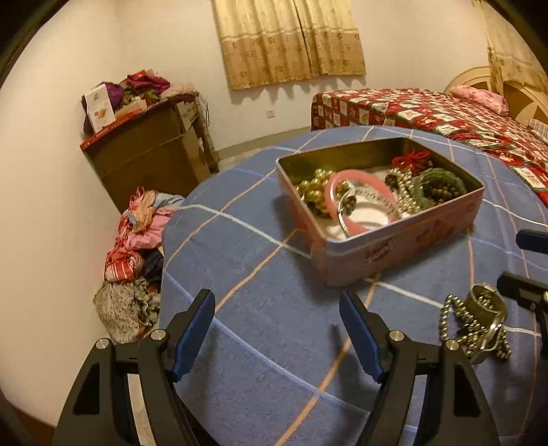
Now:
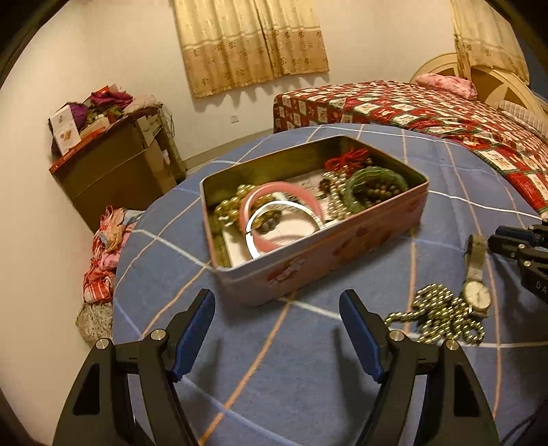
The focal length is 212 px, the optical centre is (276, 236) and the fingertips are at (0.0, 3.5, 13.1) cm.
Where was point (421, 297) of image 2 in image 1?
[472, 292]
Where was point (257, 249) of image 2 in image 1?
[348, 229]
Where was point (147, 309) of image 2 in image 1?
[213, 284]
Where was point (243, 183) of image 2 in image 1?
[318, 168]
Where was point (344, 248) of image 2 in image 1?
[424, 236]
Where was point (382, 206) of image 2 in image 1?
[449, 204]
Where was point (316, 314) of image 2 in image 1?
[400, 295]
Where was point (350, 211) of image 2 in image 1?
[419, 205]
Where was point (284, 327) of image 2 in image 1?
[372, 306]
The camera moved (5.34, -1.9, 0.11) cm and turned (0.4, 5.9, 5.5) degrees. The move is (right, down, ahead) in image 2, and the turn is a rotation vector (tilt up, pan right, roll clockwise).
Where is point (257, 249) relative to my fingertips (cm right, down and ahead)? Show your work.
In image 1: (348, 229)
Lens distortion: small
Without the rotation = (348, 229) rotated by (-0.4, -5.9, -5.5) degrees = (324, 225)
Disparity in x = 324 - 257 = 67 px
Pixels from centre = 324 - 276 = 48 px
Depth = (focal length * move right - pixels from centre * move ahead) / disparity = (212 * 5.34 - 48 * 0.11) / 67 = (1132.08 - 5.28) / 67 = 1126.8 / 67 = 16.8 cm
Right of the camera = (x - centre x) * depth / focal length = (257 - 276) * 16.8 / 212 = -1.5 cm
Down from the camera = (y - centre y) * depth / focal length = (249 - 236) * 16.8 / 212 = 1.0 cm
Offset = (right, down, depth) - fingertips = (-1.5, 1.0, 16.8) - (0.0, 3.5, 13.1) = (-1.5, -2.5, 3.7) cm
If I closed now, would that point be between the fingertips? no
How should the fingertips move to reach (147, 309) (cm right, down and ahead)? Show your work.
In image 1: (213, 284)
Lens distortion: too large to triangulate
Estimated depth ≈ 15.6 cm
Right of the camera ≈ -11.5 cm
Down from the camera ≈ 6.5 cm
Offset = (right, down, depth) - fingertips = (-11.5, 6.5, 15.6) - (0.0, 3.5, 13.1) = (-11.5, 3.0, 2.5) cm
If I closed now, would that point be between the fingertips? no
